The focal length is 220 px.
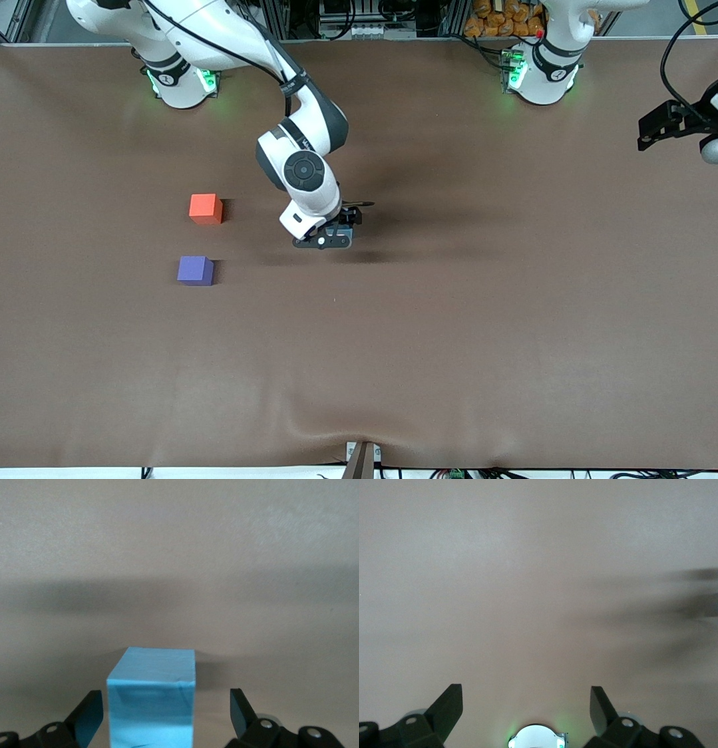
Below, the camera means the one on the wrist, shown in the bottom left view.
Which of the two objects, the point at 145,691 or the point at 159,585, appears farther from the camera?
the point at 159,585

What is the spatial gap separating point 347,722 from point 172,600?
208 mm

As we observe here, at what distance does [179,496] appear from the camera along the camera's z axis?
168mm

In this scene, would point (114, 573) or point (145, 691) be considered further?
point (114, 573)

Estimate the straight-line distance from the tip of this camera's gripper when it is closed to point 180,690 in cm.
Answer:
2.7

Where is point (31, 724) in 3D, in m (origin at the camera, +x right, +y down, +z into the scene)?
(-0.155, 0.115, 0.224)

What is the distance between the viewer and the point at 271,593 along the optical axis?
183 millimetres

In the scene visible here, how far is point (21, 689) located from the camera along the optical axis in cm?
21.5

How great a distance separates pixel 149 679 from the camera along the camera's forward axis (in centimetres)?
14.4

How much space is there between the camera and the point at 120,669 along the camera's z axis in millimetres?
159

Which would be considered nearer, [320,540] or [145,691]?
[145,691]

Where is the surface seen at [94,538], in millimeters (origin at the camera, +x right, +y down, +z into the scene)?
(-71, -62, 177)

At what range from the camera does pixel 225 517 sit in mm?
171

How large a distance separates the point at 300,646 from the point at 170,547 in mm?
144

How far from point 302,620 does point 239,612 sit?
5.6 cm

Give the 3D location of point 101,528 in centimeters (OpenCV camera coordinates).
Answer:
(-6.4, -7.0, 17.5)

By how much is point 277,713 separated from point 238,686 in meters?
0.050

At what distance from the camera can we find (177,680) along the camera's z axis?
14.5 cm

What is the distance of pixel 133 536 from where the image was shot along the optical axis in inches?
6.93

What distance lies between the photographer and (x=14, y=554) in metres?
0.183

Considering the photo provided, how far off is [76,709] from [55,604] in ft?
0.355

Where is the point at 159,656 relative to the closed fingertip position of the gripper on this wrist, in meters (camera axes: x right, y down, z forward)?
(-0.007, -0.025, 0.018)

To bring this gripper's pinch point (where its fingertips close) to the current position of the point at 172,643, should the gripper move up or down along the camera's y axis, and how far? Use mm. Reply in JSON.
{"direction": "up", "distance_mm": 34}

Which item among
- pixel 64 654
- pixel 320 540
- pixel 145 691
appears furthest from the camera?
pixel 64 654

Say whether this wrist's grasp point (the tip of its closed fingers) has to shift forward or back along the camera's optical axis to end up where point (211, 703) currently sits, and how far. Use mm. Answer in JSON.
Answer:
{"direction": "forward", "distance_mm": 48}

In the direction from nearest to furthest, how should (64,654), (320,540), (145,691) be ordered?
(145,691) < (320,540) < (64,654)

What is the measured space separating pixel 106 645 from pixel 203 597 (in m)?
0.099
